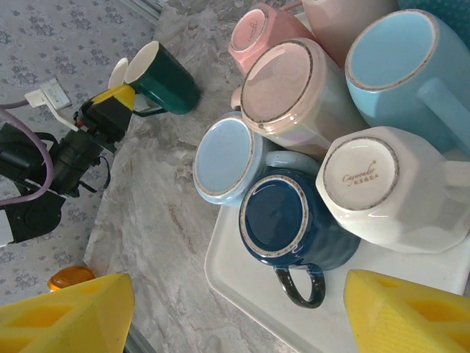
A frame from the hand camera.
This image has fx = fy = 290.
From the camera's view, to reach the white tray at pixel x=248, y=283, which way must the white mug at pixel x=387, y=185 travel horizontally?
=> left
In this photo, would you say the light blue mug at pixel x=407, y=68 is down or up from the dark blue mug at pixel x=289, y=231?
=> up
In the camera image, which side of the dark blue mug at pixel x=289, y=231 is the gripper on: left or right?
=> left
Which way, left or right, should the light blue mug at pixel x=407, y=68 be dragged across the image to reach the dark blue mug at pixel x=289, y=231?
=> left
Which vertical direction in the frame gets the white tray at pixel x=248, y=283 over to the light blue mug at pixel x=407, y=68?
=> up
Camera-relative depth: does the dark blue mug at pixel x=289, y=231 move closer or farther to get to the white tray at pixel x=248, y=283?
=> farther
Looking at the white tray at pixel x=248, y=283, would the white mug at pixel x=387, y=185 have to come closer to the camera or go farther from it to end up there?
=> farther
